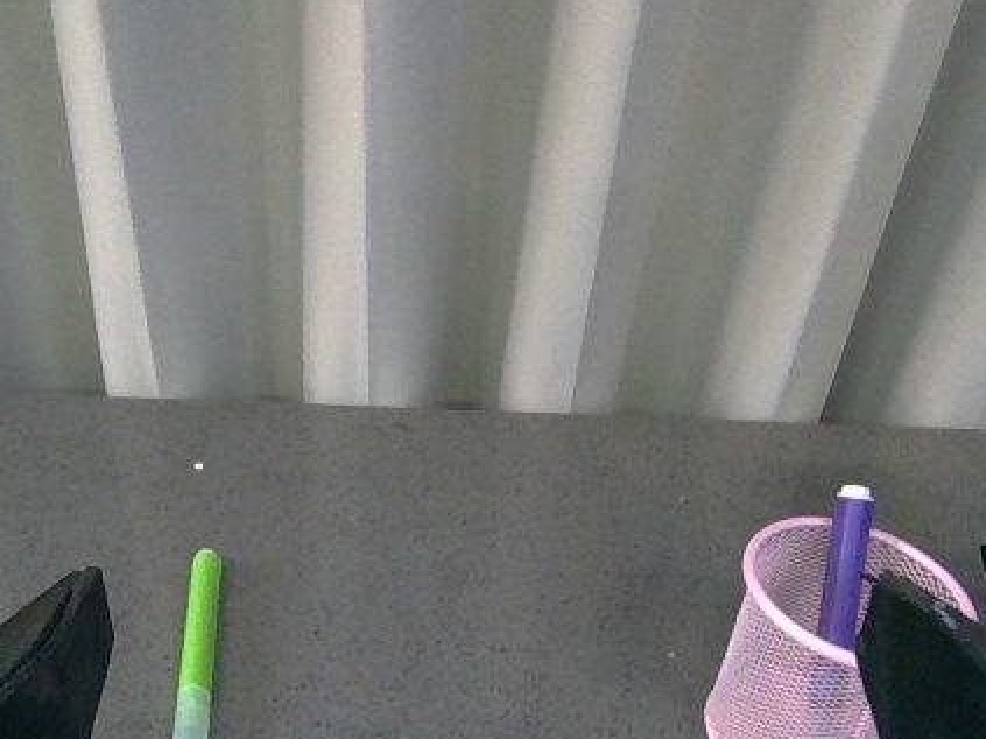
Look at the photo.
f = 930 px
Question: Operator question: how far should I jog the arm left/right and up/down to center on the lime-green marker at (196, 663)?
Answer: 0.102 m to the left; 0.258 m down

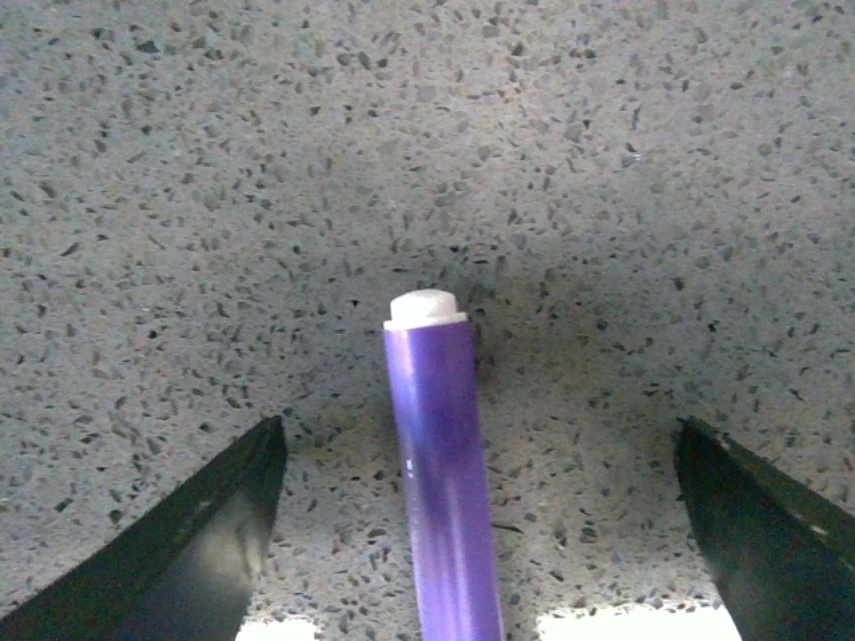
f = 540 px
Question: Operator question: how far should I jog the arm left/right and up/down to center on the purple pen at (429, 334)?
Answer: 0.009 m to the left; 0.023 m up

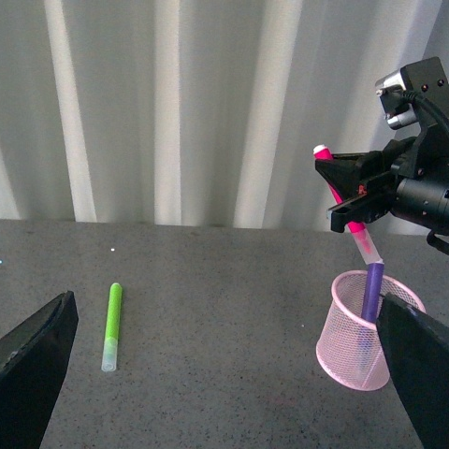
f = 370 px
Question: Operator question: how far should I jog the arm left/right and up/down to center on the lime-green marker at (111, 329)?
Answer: 0.102 m to the left; 0.257 m down

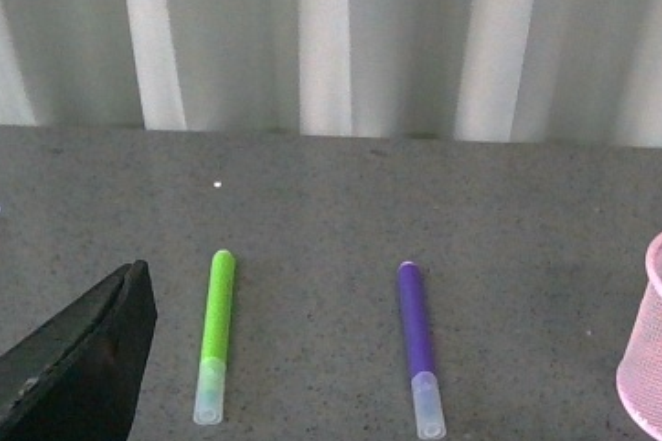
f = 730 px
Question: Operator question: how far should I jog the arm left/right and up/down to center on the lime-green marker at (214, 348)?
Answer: 0.105 m to the left; 0.259 m down

